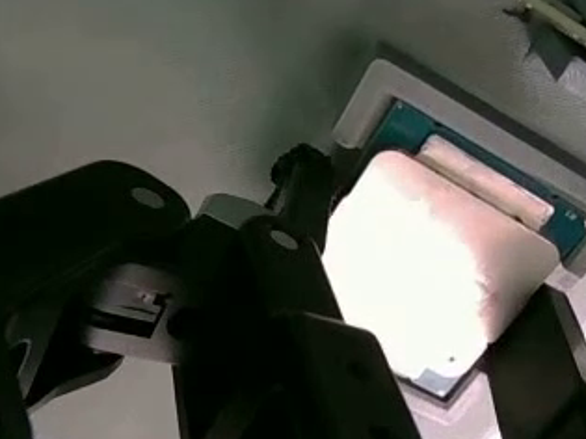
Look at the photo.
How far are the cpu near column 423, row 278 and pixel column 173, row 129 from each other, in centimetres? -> 5.9 centimetres
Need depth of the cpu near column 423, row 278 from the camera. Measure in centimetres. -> 14.5 centimetres
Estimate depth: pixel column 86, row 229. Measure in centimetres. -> 10.1 centimetres
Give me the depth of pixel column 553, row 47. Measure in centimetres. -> 12.5 centimetres
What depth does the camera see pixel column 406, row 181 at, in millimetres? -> 136 millimetres
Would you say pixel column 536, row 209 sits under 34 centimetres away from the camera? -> Yep
